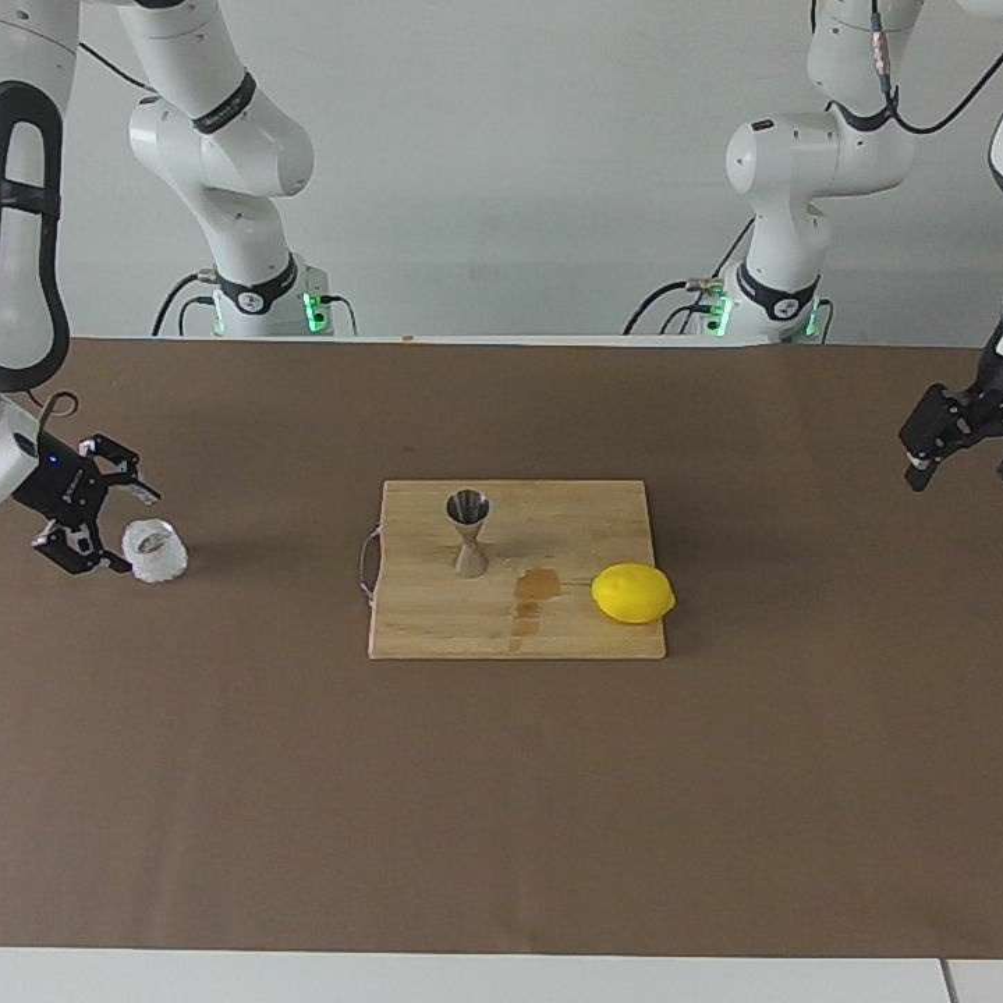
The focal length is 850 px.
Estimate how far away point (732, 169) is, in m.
1.151
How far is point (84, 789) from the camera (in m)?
0.865
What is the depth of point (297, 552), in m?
1.037
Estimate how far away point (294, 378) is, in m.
1.211
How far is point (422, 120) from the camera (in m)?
1.630
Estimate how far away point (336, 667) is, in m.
0.948
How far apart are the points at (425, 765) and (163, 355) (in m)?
0.723
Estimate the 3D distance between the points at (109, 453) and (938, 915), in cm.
96.7
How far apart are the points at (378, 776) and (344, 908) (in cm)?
12.7
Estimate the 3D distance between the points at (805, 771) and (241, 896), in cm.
57.4
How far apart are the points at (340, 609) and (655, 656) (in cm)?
36.3
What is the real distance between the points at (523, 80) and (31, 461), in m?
1.169
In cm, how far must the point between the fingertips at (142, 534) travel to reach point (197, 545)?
7.3
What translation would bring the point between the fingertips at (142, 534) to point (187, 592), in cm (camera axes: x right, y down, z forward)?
4.3, 6.9, 2.1
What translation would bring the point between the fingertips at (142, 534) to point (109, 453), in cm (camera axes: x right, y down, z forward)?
-2.5, -9.1, -2.9
